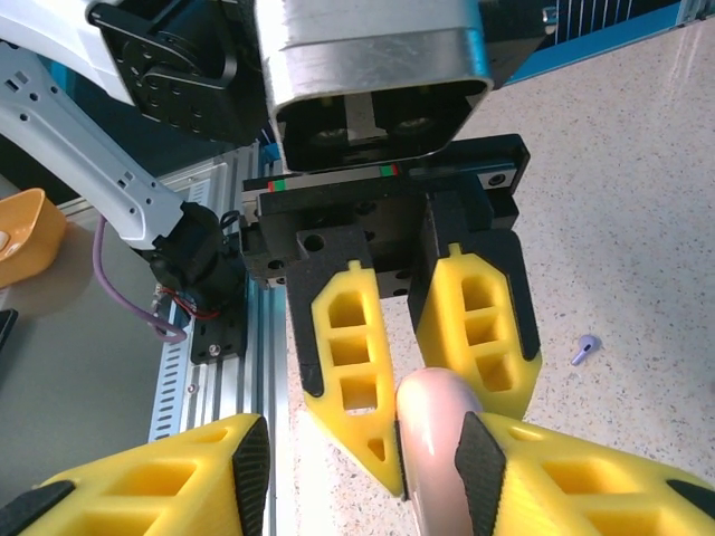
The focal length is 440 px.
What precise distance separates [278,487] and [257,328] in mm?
188

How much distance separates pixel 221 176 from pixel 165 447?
72.8 centimetres

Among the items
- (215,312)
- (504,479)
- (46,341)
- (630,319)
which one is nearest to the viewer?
(504,479)

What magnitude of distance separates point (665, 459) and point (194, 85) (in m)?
0.420

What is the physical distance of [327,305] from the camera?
0.122 meters

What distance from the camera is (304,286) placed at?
0.407 ft

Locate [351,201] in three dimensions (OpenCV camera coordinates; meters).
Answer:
(-0.002, -0.021, 0.132)

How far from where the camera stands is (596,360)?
0.402 m

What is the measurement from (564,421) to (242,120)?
1.167 feet

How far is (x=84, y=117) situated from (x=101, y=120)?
1.237 ft

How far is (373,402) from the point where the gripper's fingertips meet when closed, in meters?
0.033

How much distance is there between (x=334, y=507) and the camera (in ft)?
1.296

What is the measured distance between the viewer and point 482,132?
623 mm

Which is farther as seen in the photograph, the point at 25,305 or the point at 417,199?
the point at 25,305

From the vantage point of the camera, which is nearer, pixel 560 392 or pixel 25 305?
pixel 560 392

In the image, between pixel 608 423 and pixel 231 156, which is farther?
pixel 231 156

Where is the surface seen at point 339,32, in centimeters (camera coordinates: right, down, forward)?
(-0.4, -4.9, 8.8)

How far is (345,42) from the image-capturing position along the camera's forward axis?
0.088m

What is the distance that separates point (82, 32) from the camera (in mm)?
210

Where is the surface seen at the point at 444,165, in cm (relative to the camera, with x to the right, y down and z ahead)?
(2.8, -3.5, 14.5)

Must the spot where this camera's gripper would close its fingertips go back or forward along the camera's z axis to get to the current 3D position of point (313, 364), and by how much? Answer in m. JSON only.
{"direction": "forward", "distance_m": 0.027}

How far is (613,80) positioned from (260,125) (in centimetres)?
59.3

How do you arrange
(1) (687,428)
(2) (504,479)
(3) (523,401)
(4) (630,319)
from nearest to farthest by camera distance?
(2) (504,479), (3) (523,401), (1) (687,428), (4) (630,319)

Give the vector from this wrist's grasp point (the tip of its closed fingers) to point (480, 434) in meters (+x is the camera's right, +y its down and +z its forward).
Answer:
(0.021, -0.005, -0.013)

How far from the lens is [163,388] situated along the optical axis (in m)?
0.527

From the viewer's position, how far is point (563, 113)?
597 millimetres

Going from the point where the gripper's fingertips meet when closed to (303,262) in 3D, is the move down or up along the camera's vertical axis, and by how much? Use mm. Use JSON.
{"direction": "up", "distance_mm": 37}
